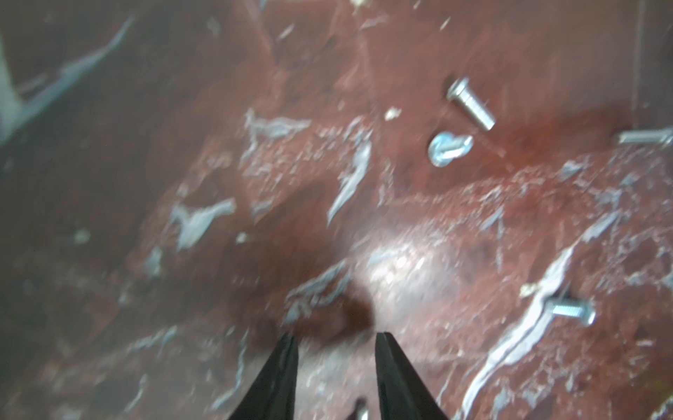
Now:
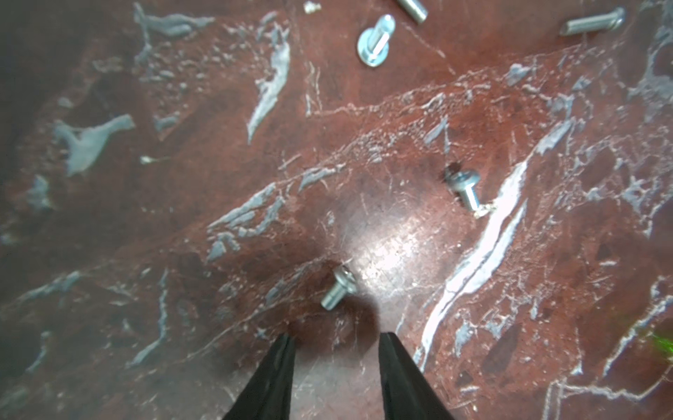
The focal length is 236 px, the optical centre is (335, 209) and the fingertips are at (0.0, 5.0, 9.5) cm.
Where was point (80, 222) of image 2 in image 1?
[182, 288]
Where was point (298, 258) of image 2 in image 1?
[359, 327]
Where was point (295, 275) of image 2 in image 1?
[354, 341]
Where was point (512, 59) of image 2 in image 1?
[565, 158]
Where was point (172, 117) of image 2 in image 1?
[265, 205]
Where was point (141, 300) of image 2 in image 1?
[223, 355]
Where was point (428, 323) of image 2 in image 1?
[469, 389]
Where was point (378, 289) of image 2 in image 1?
[427, 357]
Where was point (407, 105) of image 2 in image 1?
[467, 198]
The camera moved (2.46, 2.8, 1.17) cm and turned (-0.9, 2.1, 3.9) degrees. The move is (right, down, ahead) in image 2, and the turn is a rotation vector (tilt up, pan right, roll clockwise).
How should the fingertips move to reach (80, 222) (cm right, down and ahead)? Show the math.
Match in image 1: (182, 288)
Lens distortion: small
With the camera's turn undone = (182, 288) rotated by (0.9, -2.1, -3.9) degrees = (176, 296)
Disparity in x = 176 - 80 = 96 px
Pixels from centre = 176 - 335 = -159 px
Depth = (focal length * move right - pixels from centre * move ahead) / disparity = (236 * 2.46 - (-159) * 1.17) / 96 = (580.56 - (-186.03)) / 96 = 766.59 / 96 = 8.0 cm
Right of the camera = (x - centre x) * depth / focal length = (80 - 335) * 8.0 / 236 = -8.6 cm
Down from the camera = (y - centre y) * depth / focal length = (222 - 209) * 8.0 / 236 = 0.4 cm
From the fingertips = (right, down, depth) - fingertips = (-8.6, 0.4, 8.0) - (0.0, 5.0, 9.5) = (-8.6, -4.6, -1.5) cm
Is that point where the fingertips would close? no
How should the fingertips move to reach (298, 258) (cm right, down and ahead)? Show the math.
Match in image 1: (359, 327)
Lens distortion: small, but non-square pixels can throw off triangulation
Depth by eye: about 9.3 cm
Right of the camera = (x - centre x) * depth / focal length = (298 - 335) * 9.3 / 236 = -1.5 cm
Down from the camera = (y - centre y) * depth / focal length = (258 - 209) * 9.3 / 236 = 1.9 cm
From the fingertips = (right, down, depth) - fingertips = (-1.5, 1.9, 9.3) - (0.0, 5.0, 9.5) = (-1.5, -3.1, -0.2) cm
Is that point where the fingertips would close? no
